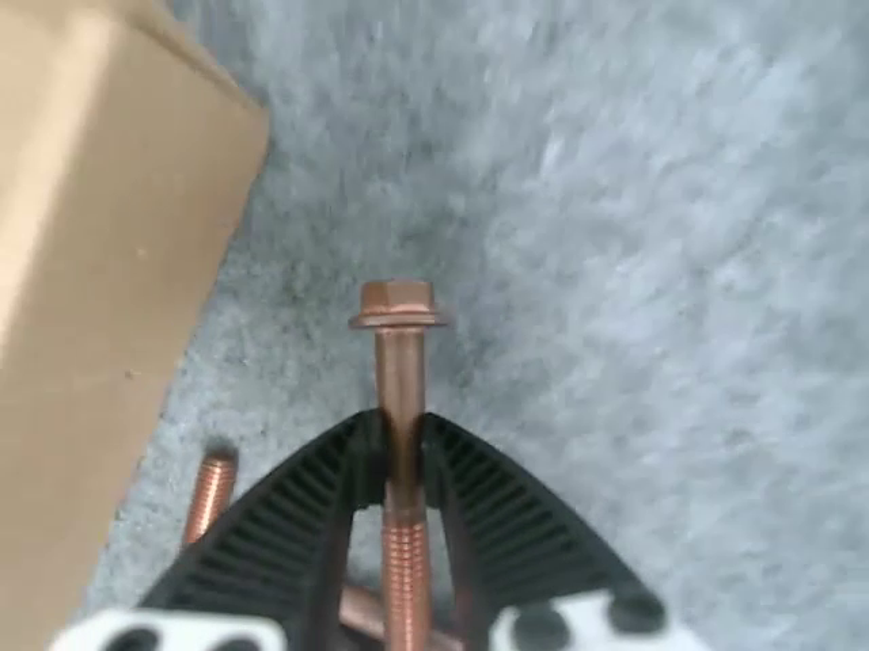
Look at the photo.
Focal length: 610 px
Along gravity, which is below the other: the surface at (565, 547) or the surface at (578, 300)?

the surface at (578, 300)

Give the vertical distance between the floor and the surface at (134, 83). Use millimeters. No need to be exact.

59 millimetres

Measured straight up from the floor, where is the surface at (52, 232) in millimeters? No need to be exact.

66 millimetres

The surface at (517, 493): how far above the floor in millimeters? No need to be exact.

59 millimetres

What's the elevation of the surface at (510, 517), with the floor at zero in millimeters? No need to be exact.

65 millimetres

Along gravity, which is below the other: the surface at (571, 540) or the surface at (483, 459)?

the surface at (483, 459)

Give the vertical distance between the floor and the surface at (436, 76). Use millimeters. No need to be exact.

0 millimetres

